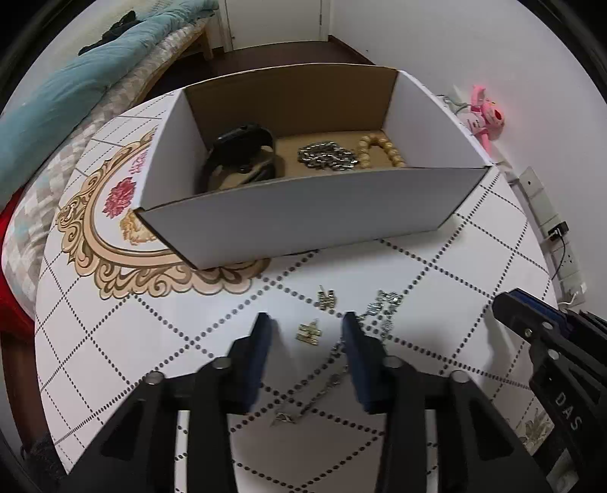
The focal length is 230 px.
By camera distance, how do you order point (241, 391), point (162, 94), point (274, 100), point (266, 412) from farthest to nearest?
point (162, 94) > point (274, 100) > point (266, 412) > point (241, 391)

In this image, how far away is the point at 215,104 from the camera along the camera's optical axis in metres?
0.143

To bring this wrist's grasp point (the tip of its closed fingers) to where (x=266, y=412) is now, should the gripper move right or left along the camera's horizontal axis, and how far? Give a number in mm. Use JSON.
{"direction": "left", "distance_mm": 22}

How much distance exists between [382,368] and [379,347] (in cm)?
1.4

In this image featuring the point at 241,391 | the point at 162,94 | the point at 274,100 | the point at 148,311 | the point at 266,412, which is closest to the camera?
the point at 241,391

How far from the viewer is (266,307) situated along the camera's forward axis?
13.5 centimetres

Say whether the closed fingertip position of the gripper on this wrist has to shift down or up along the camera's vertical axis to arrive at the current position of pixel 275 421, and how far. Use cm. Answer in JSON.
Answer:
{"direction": "down", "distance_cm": 5.9}

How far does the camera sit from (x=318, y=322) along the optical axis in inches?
5.22

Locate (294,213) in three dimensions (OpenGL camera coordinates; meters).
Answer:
(-0.005, 0.020, -0.106)

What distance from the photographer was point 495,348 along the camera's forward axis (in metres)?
0.121

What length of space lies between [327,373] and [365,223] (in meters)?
0.088

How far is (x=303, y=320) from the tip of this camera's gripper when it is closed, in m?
0.003

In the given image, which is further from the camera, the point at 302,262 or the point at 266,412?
the point at 302,262

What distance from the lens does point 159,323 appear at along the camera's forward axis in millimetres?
129

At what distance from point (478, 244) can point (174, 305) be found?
0.764ft

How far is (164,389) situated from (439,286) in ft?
0.539

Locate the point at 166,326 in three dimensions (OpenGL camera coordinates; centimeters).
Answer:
(-9.0, -4.5, -12.9)

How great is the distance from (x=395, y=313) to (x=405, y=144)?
13.9cm

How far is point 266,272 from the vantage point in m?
0.144

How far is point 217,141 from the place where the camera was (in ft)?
0.482

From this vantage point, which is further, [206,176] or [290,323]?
[206,176]

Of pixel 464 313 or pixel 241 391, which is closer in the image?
pixel 241 391

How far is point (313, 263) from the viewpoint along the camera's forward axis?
0.481 feet

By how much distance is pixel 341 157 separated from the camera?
17.4 cm

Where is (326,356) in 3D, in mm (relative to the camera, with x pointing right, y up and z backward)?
(12, -56, -125)

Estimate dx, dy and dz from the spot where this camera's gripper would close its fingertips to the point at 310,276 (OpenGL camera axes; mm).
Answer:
(4, 24, -13)

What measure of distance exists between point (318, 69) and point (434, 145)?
0.103 meters
